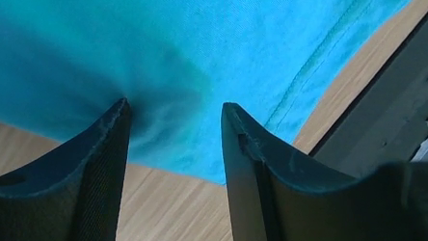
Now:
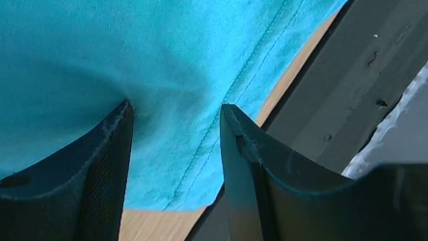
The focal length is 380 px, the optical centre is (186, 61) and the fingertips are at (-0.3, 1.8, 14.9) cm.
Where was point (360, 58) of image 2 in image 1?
[421, 72]
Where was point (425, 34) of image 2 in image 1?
out of view
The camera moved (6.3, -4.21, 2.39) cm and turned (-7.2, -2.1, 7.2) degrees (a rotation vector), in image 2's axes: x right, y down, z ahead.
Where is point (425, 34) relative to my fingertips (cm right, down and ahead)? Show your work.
In image 1: out of view, so can't triangulate
Estimated depth ≈ 23.3 cm
Right of the camera ≈ 14.9 cm
Down from the camera ≈ -1.7 cm
From the fingertips = (right, down, depth) − fingertips = (14.9, -1.7, 23.3) − (-0.3, 1.8, 14.9) = (15.2, -3.5, 8.4) cm
Between the fingers? no
